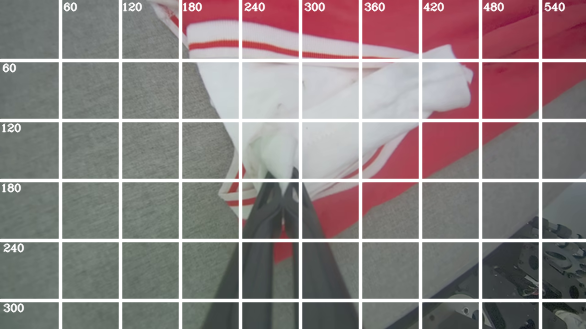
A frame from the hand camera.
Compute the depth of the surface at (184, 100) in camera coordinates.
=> 133 mm
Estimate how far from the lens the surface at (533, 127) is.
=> 183 mm
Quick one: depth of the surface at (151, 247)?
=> 117 mm
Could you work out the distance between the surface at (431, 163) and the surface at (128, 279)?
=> 195 mm
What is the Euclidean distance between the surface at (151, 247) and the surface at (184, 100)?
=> 85 mm
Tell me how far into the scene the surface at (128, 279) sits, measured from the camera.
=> 113 mm
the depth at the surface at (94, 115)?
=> 124 mm
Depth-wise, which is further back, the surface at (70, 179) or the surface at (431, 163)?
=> The surface at (431, 163)
